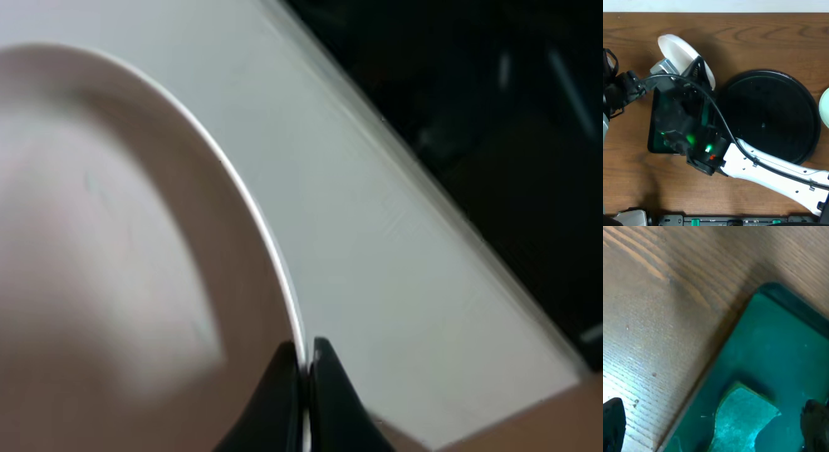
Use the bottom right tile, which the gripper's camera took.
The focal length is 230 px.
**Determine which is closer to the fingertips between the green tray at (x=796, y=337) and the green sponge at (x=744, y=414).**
the green sponge

